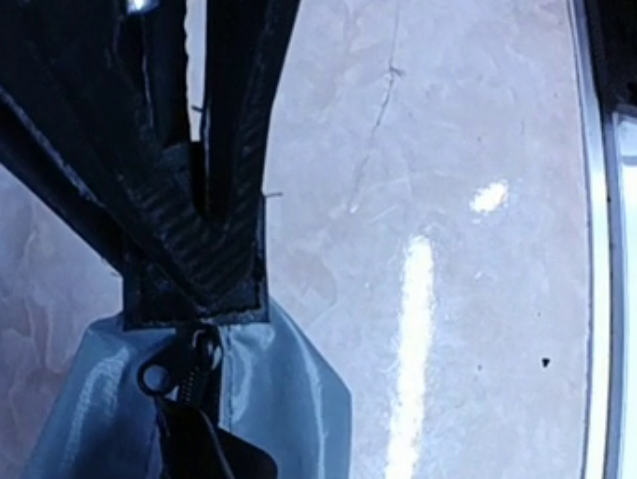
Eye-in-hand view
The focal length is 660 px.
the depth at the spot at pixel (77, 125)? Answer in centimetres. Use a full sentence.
The spot at pixel (77, 125) appears at a camera distance of 8.4cm.
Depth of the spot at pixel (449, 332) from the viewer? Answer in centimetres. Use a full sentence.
Measured from the camera, the spot at pixel (449, 332) is 24.9cm away.
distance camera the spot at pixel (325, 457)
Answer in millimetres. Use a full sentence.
The spot at pixel (325, 457) lies at roughly 134mm from the camera.
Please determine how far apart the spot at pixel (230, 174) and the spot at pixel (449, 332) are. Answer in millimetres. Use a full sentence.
The estimated distance from the spot at pixel (449, 332) to the spot at pixel (230, 174) is 157mm.
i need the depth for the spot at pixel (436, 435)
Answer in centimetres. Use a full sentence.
The distance from the camera to the spot at pixel (436, 435) is 23.6cm.
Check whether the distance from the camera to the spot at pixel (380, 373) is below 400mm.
yes
